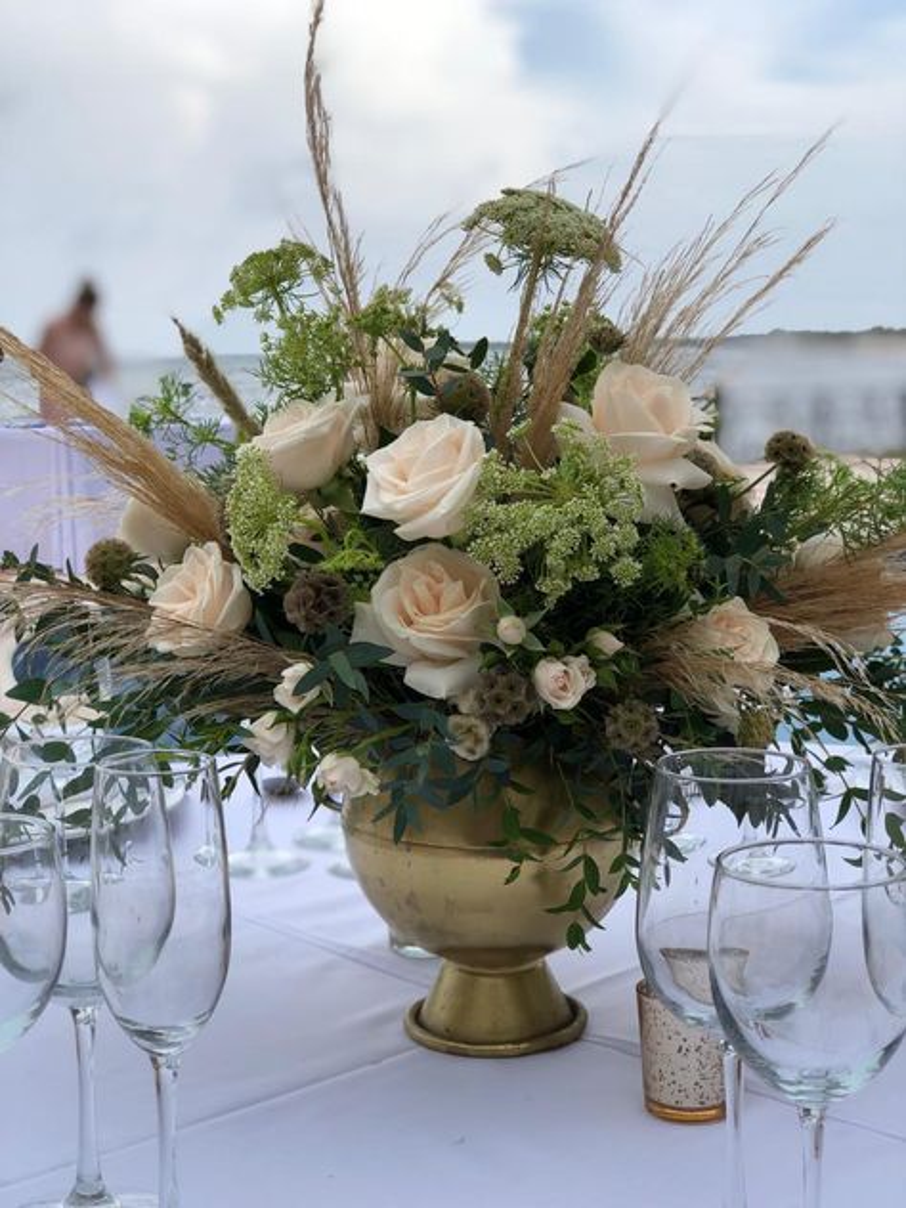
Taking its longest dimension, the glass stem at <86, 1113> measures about 0.10 metres.
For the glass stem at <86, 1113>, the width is 0.01 metres.
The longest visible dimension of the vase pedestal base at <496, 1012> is 0.11 metres.
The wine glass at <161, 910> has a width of 0.06 metres.
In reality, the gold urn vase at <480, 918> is 0.15 metres wide.
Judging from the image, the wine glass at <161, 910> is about 0.22 metres long.
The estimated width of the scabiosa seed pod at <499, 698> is 0.04 metres.
